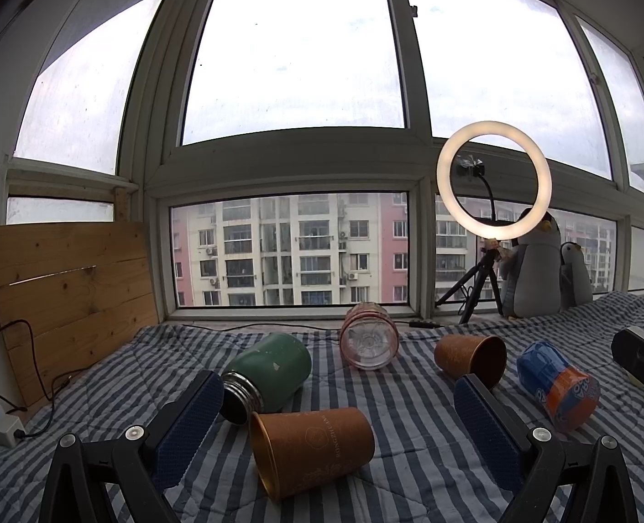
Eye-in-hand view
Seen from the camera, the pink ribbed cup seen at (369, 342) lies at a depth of 373 millimetres.
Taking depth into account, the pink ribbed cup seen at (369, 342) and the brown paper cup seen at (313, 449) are 228 millimetres apart.
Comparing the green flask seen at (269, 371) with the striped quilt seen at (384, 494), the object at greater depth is the green flask.
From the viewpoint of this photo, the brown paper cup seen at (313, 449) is 157 millimetres away.
